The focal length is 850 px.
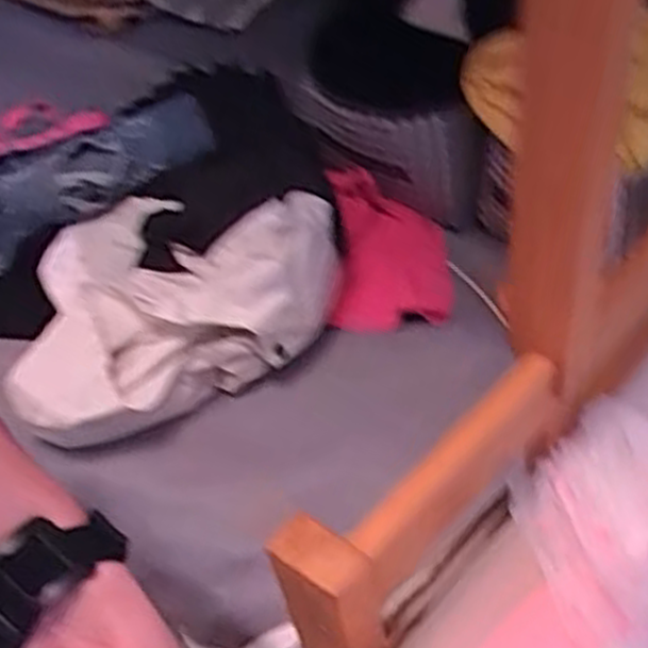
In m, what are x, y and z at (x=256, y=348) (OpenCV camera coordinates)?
(-0.072, 0.030, 0.981)

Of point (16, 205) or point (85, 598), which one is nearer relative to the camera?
point (85, 598)

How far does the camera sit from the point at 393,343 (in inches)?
42.01

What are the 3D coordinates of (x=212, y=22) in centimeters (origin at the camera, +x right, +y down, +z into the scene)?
(-17.2, -48.4, 155.6)

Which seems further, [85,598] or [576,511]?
[576,511]

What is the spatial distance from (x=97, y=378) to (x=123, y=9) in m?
0.87

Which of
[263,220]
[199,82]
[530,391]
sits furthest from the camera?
[199,82]

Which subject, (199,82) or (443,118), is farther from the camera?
(199,82)

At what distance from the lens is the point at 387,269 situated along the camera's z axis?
3.651 ft

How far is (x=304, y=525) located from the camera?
2.043 ft

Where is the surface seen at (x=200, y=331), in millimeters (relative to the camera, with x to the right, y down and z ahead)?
(-132, 12, 981)

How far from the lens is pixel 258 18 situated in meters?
1.53

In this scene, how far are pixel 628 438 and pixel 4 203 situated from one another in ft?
2.72

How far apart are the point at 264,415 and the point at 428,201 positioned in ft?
1.18

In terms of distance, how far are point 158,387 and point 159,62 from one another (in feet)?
2.26

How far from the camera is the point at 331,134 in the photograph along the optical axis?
46.26 inches

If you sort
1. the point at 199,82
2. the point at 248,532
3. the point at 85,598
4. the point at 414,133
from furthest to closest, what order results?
the point at 199,82 → the point at 414,133 → the point at 248,532 → the point at 85,598

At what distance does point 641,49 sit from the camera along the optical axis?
88.2cm

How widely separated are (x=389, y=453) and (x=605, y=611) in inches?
13.38

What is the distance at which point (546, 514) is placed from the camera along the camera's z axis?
0.76 meters

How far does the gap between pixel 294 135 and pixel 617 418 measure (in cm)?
64.0

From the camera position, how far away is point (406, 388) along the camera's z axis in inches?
40.12

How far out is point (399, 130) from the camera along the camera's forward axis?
109.9cm
